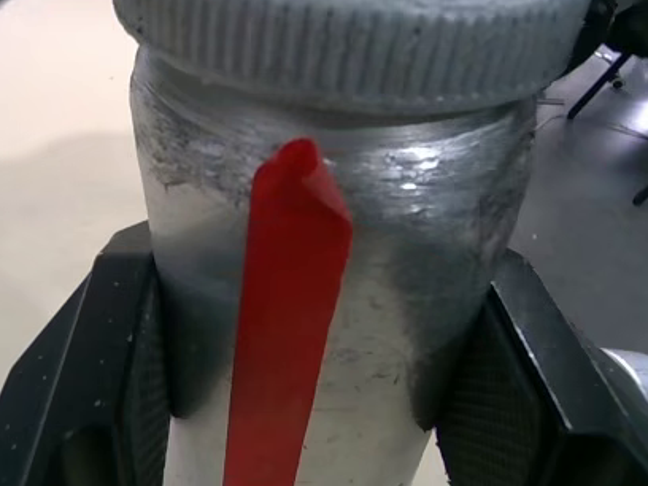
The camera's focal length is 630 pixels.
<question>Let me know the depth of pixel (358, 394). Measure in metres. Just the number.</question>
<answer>0.070</answer>
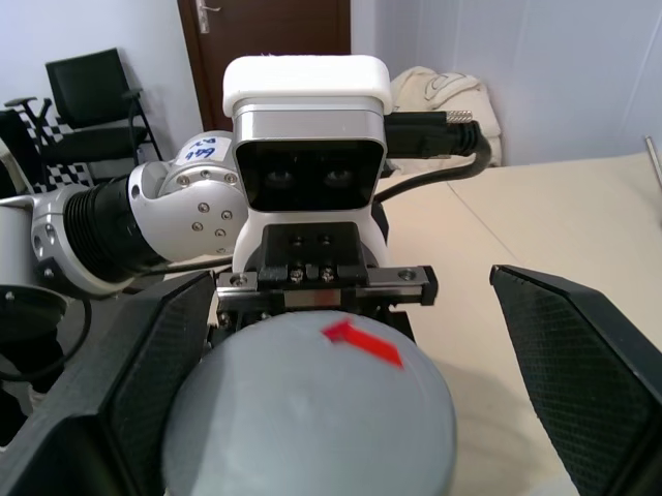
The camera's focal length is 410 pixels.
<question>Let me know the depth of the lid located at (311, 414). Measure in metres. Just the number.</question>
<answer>0.068</answer>
